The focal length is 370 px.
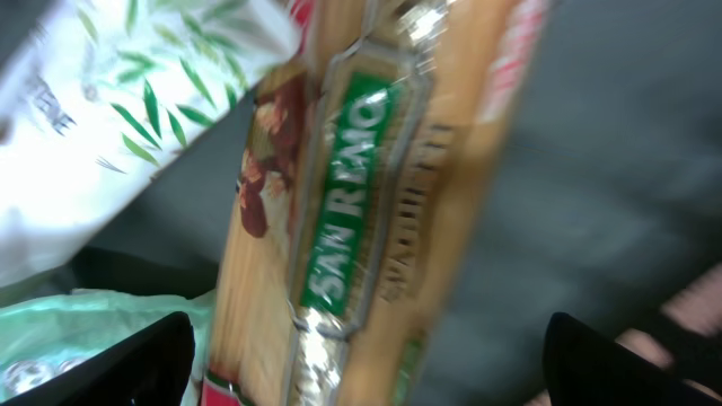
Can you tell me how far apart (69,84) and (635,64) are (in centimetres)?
18.5

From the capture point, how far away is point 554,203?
140 millimetres

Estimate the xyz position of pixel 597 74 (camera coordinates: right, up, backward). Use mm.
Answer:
(82, 45, -127)

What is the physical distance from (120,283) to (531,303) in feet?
0.585

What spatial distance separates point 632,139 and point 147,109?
165 mm

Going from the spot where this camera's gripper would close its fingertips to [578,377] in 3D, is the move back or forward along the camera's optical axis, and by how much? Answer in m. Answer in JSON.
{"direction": "back", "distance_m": 0.023}

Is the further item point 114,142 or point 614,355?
point 114,142

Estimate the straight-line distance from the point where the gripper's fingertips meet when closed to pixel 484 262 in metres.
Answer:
0.074

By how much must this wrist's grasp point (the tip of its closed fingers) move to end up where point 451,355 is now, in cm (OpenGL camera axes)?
(4.0, -3.3, -6.5)

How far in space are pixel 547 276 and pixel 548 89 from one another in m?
0.073

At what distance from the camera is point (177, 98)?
11.1 centimetres

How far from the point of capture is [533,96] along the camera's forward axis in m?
0.131

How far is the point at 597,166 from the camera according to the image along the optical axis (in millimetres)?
135

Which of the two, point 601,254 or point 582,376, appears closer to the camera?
point 582,376

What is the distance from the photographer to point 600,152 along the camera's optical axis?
0.439 feet

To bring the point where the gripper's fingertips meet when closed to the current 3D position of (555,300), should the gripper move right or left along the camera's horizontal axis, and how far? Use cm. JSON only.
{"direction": "right", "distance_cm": 8.0}

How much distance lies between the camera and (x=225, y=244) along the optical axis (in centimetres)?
15.5

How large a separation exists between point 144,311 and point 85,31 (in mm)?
99

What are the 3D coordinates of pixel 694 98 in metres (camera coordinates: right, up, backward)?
(0.115, 0.037, -0.126)

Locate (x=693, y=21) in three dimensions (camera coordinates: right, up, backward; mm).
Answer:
(110, 60, -121)

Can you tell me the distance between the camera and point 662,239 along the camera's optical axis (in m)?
0.137

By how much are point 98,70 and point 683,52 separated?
0.622 ft

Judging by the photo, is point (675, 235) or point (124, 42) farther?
point (675, 235)

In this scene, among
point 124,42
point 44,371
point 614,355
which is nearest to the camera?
point 614,355

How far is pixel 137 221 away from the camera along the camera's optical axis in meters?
0.153

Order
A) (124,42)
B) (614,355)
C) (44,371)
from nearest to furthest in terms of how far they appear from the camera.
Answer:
1. (614,355)
2. (124,42)
3. (44,371)

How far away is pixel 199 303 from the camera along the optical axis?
14.7cm
